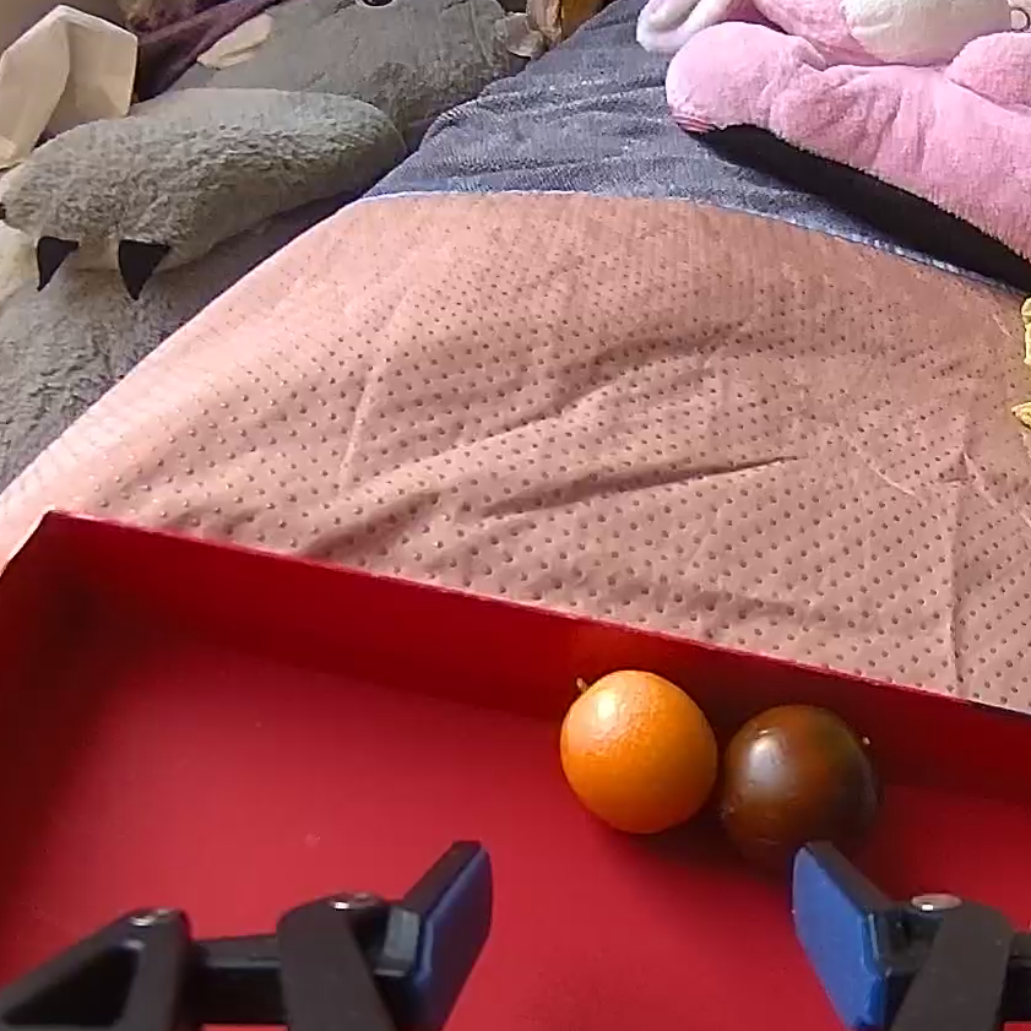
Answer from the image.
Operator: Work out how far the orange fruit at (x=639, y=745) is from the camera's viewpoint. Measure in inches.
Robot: Somewhere near 7.6 in.
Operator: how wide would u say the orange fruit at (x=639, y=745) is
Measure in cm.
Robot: That'd be about 3.6 cm.
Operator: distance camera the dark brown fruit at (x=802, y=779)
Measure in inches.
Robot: 7.7 in.
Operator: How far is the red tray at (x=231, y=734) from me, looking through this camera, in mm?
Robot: About 196 mm.
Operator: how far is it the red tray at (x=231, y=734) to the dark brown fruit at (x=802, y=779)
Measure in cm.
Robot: I'd say 13.0 cm.
